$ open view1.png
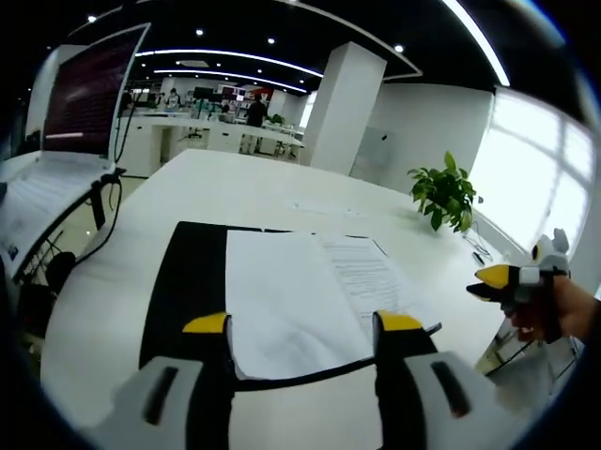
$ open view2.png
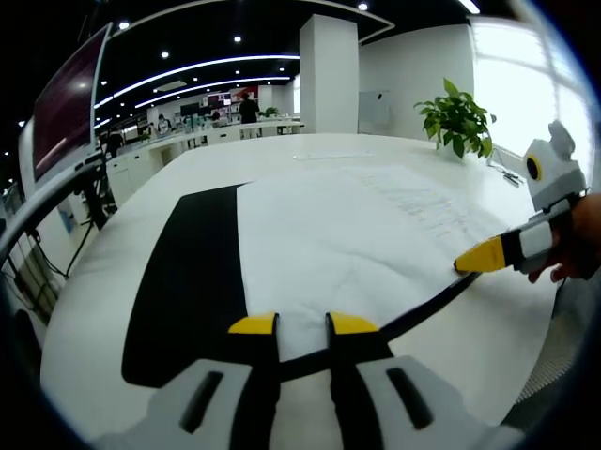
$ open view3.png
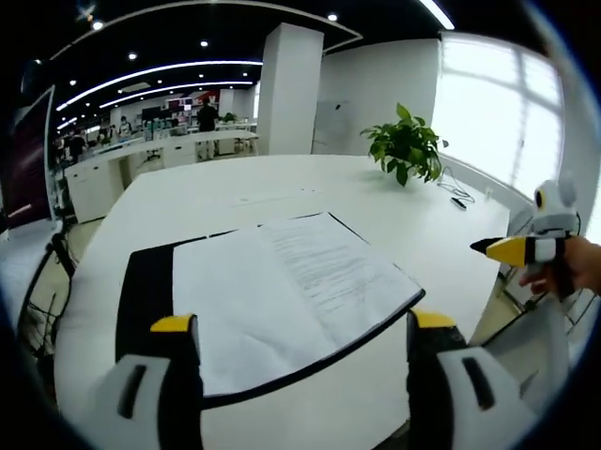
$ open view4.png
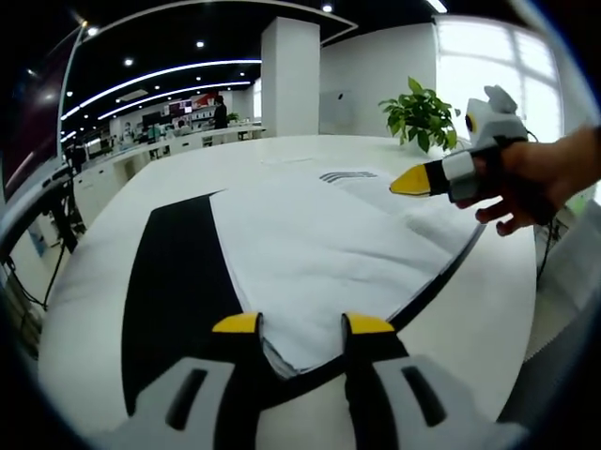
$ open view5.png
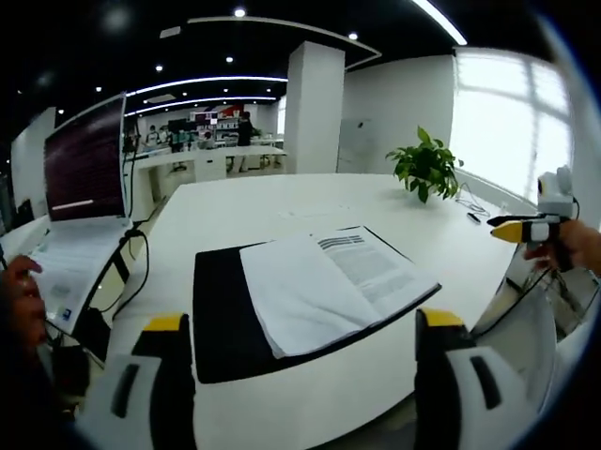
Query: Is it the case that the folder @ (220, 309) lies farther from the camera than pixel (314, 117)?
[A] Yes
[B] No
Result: B
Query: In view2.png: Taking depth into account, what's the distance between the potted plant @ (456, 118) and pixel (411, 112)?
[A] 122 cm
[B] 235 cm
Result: B
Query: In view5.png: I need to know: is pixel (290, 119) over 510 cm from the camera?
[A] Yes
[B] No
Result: B
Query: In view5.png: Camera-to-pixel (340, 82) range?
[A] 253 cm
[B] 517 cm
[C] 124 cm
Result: A
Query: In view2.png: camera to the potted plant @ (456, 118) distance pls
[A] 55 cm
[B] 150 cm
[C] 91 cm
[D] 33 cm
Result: A
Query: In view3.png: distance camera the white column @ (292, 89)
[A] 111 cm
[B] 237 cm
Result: B
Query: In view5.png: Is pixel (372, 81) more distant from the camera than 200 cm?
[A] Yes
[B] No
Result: A
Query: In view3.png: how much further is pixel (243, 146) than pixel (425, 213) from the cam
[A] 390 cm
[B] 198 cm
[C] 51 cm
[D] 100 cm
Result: A
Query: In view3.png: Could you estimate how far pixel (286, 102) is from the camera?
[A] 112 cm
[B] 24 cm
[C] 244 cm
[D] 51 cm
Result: C
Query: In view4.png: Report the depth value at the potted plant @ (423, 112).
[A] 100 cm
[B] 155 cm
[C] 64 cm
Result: C
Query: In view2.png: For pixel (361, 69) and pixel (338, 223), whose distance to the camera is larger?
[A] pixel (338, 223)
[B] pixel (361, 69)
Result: B
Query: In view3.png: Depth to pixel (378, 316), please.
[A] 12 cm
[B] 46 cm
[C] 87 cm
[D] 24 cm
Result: D
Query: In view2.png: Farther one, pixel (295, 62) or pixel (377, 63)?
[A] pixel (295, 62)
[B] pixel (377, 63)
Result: A
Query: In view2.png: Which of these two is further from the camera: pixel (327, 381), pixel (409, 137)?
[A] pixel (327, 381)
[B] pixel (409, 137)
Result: B
